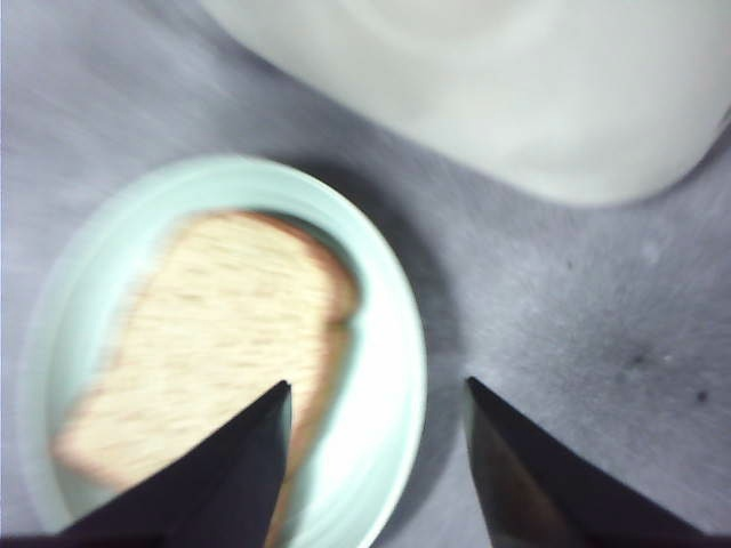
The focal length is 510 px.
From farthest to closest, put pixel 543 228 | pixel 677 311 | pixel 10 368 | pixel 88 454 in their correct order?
pixel 10 368, pixel 88 454, pixel 543 228, pixel 677 311

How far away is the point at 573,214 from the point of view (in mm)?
211

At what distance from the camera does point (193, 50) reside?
29.6 centimetres

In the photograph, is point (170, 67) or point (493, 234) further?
point (170, 67)

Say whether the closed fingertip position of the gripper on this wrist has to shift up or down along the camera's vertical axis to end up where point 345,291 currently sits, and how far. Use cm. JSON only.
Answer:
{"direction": "up", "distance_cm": 2.1}

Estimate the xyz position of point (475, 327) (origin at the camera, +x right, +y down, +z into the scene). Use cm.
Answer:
(4.2, 2.3, 21.6)

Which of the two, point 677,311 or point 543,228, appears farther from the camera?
point 543,228

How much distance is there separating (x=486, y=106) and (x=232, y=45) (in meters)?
0.165

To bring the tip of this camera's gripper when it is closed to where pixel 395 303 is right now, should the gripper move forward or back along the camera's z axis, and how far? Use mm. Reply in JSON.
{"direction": "forward", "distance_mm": 89}

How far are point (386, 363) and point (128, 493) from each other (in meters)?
0.148

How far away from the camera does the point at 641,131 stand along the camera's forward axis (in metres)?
0.167

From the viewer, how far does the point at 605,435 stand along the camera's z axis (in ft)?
0.635

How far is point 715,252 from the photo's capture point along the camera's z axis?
7.60 inches

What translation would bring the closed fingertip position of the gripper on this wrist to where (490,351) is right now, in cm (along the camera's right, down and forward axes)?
(4.7, 0.3, 8.9)

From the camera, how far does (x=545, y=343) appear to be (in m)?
0.206

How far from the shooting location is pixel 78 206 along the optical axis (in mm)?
304

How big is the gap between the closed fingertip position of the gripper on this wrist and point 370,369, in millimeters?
97

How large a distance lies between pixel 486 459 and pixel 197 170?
0.207 metres

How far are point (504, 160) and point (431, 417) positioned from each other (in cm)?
10.7

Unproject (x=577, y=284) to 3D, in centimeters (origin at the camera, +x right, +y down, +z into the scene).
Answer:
(8.1, 0.5, 20.6)

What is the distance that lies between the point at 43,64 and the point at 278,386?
0.335m

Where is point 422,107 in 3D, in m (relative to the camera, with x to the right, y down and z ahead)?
(0.019, -0.066, 0.205)

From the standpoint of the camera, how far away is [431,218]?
0.232m

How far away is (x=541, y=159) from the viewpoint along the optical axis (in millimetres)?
178

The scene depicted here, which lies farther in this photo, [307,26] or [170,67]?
[170,67]

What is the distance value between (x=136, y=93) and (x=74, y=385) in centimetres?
16.9

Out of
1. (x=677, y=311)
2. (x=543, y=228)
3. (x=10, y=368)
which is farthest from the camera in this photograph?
(x=10, y=368)
